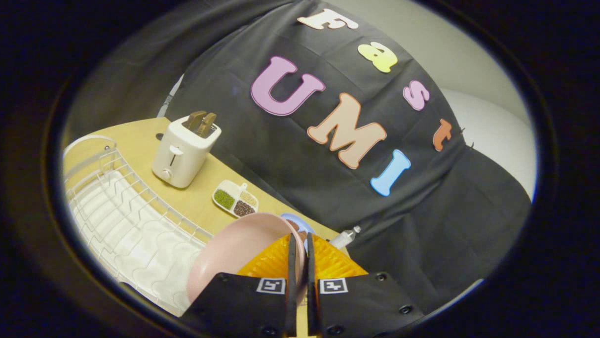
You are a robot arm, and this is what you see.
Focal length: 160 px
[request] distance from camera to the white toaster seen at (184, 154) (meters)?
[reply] 0.323 m
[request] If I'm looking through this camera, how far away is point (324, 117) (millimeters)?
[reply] 709 mm
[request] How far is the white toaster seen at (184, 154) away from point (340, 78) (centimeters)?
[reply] 73.7 cm
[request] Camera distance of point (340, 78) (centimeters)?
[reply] 64.8 cm
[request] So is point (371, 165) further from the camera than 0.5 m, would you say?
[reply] yep
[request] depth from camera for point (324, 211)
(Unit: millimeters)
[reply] 859 mm
